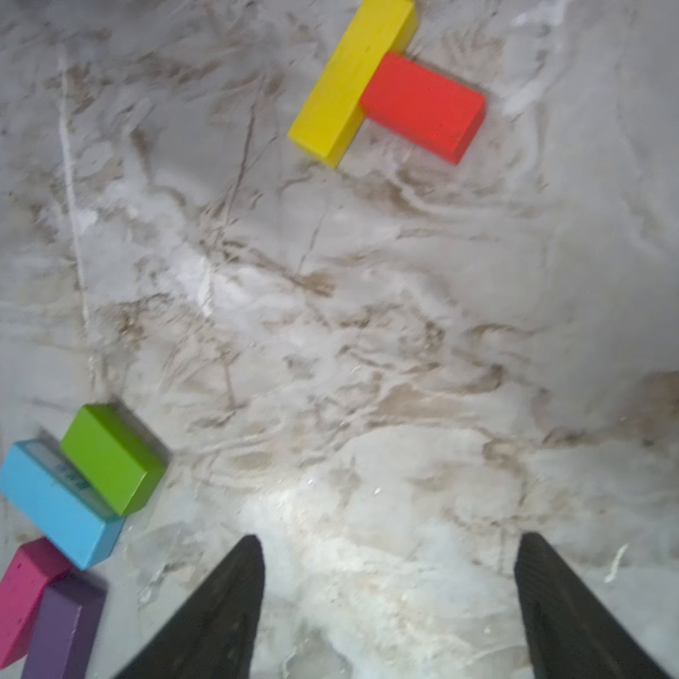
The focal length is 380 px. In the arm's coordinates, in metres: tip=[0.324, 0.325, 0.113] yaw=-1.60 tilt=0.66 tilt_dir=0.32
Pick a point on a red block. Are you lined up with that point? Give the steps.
Red block: at (412, 100)
Where the gripper would land if lowered straight down: (443, 478)
Error right in the picture ≈ -0.011 m
Error up in the picture ≈ 0.177 m
Picture right, in the arm's axes = (cos(yaw), sin(yaw)) = (cos(-1.60), sin(-1.60)) = (-0.029, -1.000)
Picture up, in the arm's axes = (-sin(yaw), cos(yaw)) = (1.000, -0.029)
Move = error right × picture right + error up × picture up = -0.011 × (-0.029, -1.000) + 0.177 × (1.000, -0.029) = (0.177, 0.006) m
New position = tip + move = (0.324, 0.325) + (0.177, 0.006) = (0.501, 0.331) m
Length of the move = √(0.177² + 0.006²) = 0.177 m
Lined up (within 0.02 m)? 0.177 ≥ 0.02, so no
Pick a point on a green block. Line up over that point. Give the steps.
Green block: at (114, 460)
Where the gripper would land if lowered straight down: (443, 478)
Error right in the picture ≈ -0.183 m
Error up in the picture ≈ 0.003 m
Picture right, in the arm's axes = (cos(yaw), sin(yaw)) = (cos(-1.60), sin(-1.60)) = (-0.029, -1.000)
Picture up, in the arm's axes = (-sin(yaw), cos(yaw)) = (1.000, -0.029)
Move = error right × picture right + error up × picture up = -0.183 × (-0.029, -1.000) + 0.003 × (1.000, -0.029) = (0.008, 0.183) m
New position = tip + move = (0.324, 0.325) + (0.008, 0.183) = (0.332, 0.508) m
Length of the move = √(0.008² + 0.183²) = 0.183 m
Already lined up (within 0.02 m)? 0.183 ≥ 0.02, so no
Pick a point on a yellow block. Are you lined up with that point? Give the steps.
Yellow block: at (382, 26)
Where the gripper would land if lowered straight down: (443, 478)
Error right in the picture ≈ -0.027 m
Error up in the picture ≈ 0.218 m
Picture right, in the arm's axes = (cos(yaw), sin(yaw)) = (cos(-1.60), sin(-1.60)) = (-0.029, -1.000)
Picture up, in the arm's axes = (-sin(yaw), cos(yaw)) = (1.000, -0.029)
Move = error right × picture right + error up × picture up = -0.027 × (-0.029, -1.000) + 0.218 × (1.000, -0.029) = (0.219, 0.021) m
New position = tip + move = (0.324, 0.325) + (0.219, 0.021) = (0.543, 0.346) m
Length of the move = √(0.219² + 0.021²) = 0.220 m
Lined up (within 0.02 m)? 0.220 ≥ 0.02, so no
